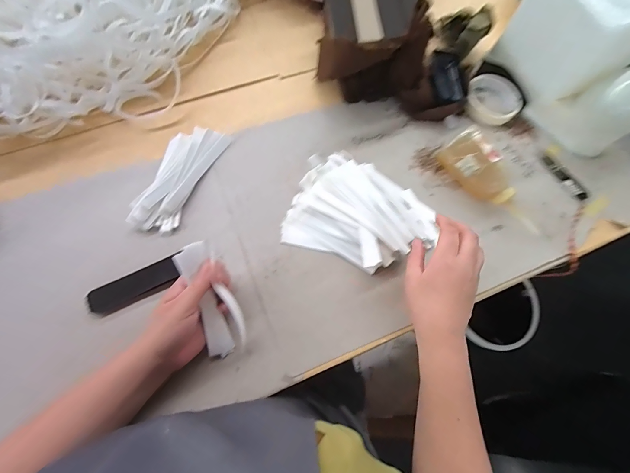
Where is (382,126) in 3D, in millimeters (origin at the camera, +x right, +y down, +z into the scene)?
(113, -184, 509)

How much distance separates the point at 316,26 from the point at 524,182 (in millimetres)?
459

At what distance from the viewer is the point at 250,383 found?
372 millimetres

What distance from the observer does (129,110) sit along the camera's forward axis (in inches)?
18.69

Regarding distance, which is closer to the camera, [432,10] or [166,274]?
[166,274]

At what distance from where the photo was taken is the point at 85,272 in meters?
0.421

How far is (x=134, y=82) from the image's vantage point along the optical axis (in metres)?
0.473

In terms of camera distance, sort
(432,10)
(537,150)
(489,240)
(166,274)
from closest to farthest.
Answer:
(166,274), (489,240), (537,150), (432,10)

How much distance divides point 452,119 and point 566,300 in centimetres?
215.8

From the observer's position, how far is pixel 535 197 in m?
0.474

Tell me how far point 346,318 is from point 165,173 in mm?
319

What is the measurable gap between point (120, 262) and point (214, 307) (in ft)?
0.538

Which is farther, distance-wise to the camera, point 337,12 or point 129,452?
point 337,12

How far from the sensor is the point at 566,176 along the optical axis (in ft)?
1.575

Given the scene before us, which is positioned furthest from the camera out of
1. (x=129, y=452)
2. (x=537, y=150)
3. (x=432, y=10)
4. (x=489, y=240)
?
(x=432, y=10)

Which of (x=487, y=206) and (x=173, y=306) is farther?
(x=487, y=206)

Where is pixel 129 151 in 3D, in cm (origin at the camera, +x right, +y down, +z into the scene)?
(-28.2, -12.9, 46.4)

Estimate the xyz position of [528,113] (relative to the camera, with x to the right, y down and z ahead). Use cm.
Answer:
(36.3, -20.9, 51.5)

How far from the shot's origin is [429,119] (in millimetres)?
511

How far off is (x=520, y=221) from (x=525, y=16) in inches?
12.36

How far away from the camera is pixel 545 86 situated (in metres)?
0.482

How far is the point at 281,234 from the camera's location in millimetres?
435

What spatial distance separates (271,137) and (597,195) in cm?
51.5
